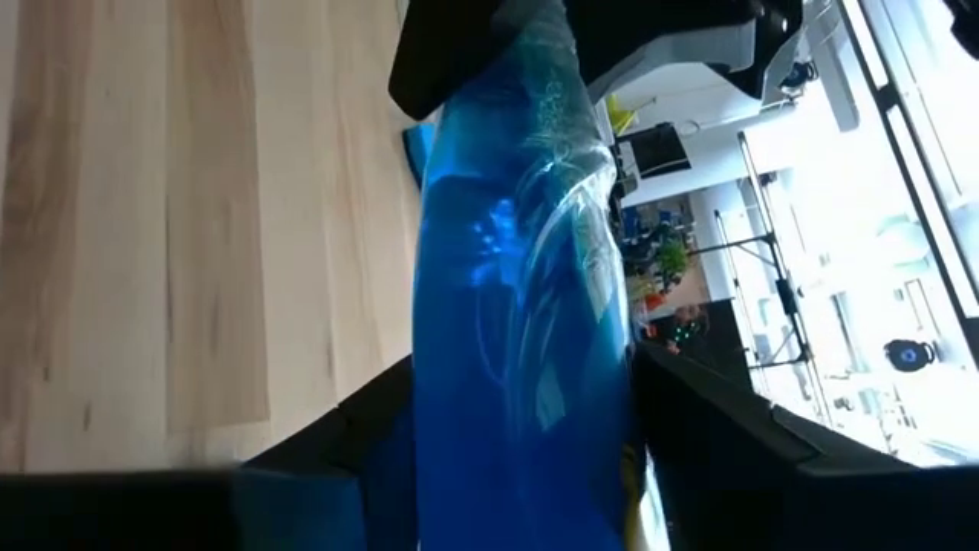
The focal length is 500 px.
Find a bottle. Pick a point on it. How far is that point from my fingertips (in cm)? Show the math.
Where the fingertips would meet: pixel (547, 360), depth ≈ 10.9 cm
Bottle: pixel (525, 433), depth ≈ 8.0 cm
Forward = object depth - fingertip depth = 8.0 - 10.9 = -2.9 cm
Right of the fingertips ≈ -0.6 cm
Down from the fingertips ≈ 0.7 cm
Straight-line distance = √(forward² + right² + down²) = √((-2.9)² + (-0.6)² + 0.7²) = 3.0 cm
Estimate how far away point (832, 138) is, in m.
3.842
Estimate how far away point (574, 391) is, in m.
0.082
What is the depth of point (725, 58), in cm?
13.6
